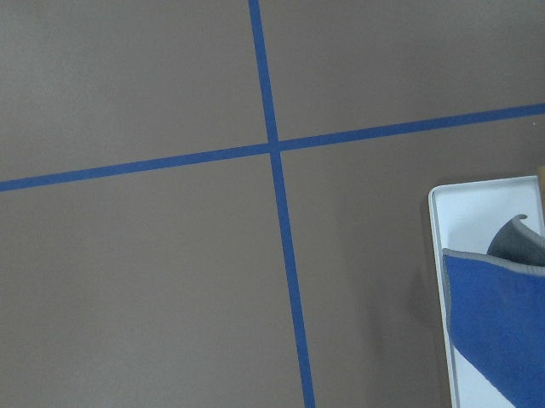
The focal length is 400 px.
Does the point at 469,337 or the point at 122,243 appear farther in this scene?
the point at 122,243

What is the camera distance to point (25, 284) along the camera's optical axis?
0.39m

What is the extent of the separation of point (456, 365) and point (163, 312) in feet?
0.92

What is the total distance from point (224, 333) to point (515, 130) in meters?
0.34

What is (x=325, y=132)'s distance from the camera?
381mm

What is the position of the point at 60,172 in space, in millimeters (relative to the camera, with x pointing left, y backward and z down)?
(212, -396, -34)

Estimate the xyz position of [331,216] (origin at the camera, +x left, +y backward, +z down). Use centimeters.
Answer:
(-5.6, -37.8, 0.9)

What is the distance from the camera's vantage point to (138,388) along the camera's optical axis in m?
0.39

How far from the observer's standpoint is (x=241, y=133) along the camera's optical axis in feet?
1.26

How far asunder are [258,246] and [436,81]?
231mm

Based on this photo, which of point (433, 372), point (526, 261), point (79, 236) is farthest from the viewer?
point (79, 236)

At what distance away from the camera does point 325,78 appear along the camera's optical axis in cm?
38.2

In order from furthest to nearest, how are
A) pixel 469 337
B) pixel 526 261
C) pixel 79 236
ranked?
pixel 79 236, pixel 469 337, pixel 526 261

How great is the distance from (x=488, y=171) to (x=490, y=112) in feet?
0.18

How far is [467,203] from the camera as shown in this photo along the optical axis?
0.37 m

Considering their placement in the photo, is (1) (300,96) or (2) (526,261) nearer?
(2) (526,261)

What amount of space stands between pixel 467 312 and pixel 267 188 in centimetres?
20.2

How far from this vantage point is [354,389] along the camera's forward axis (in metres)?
0.37

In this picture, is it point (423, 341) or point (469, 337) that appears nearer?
point (469, 337)

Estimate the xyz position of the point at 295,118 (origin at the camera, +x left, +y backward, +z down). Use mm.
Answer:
(-21, -383, -85)

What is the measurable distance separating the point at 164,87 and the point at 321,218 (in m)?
0.20

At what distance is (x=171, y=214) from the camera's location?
15.25 inches

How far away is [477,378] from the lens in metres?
0.36
